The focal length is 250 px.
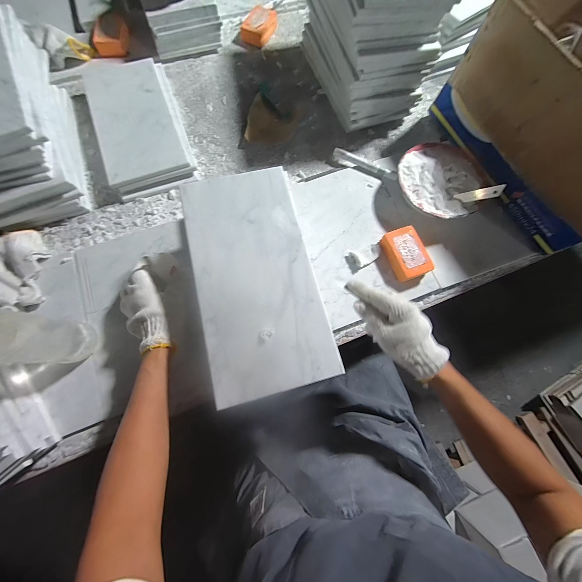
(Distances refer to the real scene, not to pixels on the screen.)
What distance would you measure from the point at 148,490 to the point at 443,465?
0.569 m

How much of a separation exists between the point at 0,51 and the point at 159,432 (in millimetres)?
626

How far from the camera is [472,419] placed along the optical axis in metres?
0.308

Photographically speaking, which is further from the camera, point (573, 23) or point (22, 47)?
point (573, 23)

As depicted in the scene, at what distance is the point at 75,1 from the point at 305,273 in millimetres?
962

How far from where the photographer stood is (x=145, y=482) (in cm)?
27.2

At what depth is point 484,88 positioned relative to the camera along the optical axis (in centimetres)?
45.2

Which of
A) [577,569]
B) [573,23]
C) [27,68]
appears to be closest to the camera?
[577,569]

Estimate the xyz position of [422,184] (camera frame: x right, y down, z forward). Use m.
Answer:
(0.251, -0.203, 0.466)

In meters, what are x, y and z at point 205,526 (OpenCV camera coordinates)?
(-0.159, 0.439, 0.456)

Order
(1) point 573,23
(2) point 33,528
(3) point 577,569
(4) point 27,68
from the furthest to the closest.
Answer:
(2) point 33,528
(1) point 573,23
(4) point 27,68
(3) point 577,569

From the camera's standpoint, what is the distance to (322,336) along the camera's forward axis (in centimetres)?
30.1

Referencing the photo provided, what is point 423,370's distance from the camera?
0.308 metres

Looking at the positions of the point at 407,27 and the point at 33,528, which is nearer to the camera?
the point at 407,27

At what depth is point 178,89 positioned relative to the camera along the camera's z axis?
580 millimetres

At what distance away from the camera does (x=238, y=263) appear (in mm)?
322

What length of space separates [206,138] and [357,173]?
341mm

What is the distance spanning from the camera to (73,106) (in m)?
0.554

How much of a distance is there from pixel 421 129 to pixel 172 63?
0.625 metres

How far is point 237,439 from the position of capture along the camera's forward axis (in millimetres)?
464

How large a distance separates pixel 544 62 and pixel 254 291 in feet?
1.802

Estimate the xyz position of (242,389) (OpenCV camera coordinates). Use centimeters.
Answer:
(-5.6, 11.3, 28.1)

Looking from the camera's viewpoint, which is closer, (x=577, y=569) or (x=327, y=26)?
(x=577, y=569)
